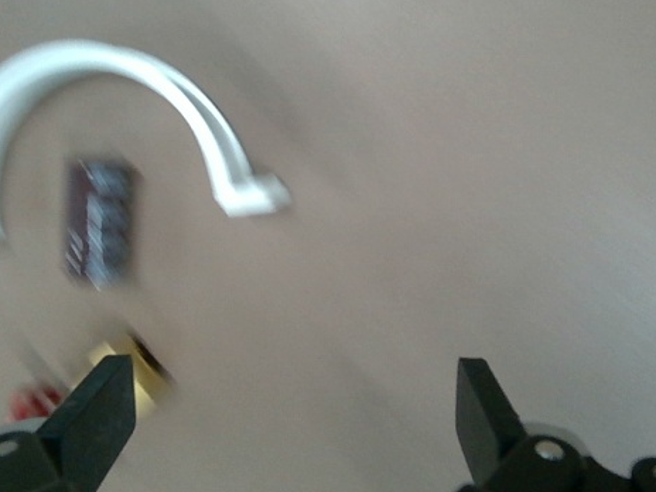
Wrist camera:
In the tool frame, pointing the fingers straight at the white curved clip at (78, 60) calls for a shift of 0.118 m to the left and 0.113 m up.
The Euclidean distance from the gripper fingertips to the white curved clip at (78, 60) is 0.204 m.
